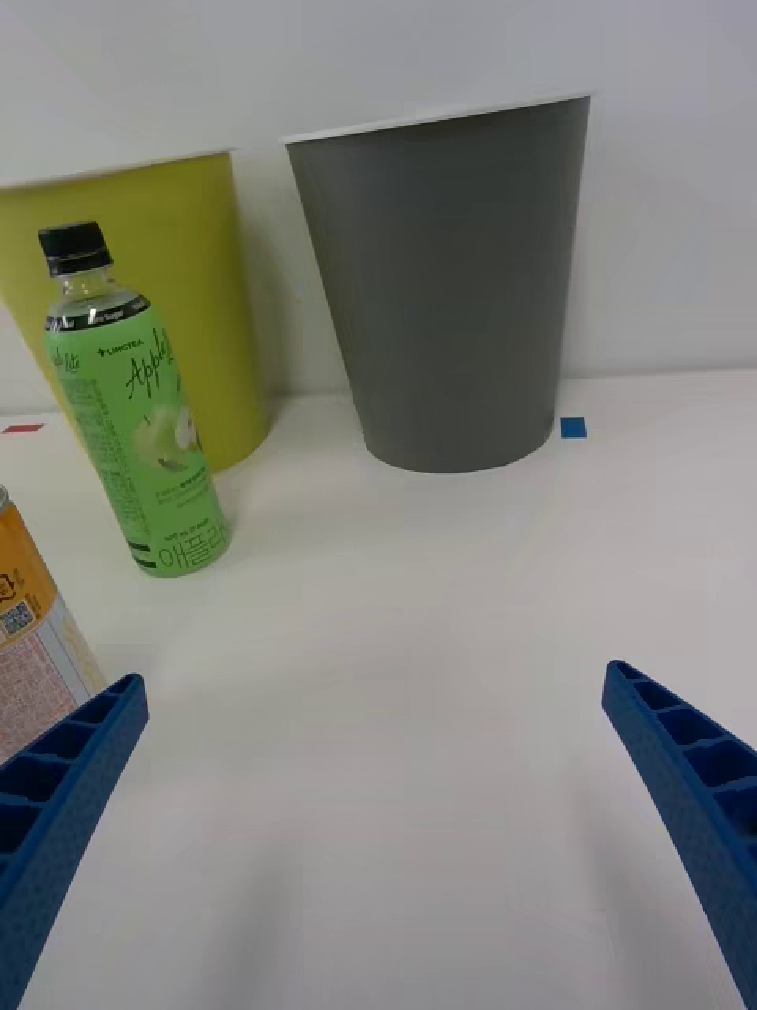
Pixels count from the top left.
1. If the goal is to get the light green bin near [190, 300] farther from the photo's vertical midline, should I tap its right or left side?
(1) left
(2) right
(2) right
2. If this photo were rotated 360 degrees, which side would the light green bin near [190, 300] be on, right or left?
(1) left
(2) right
(1) left
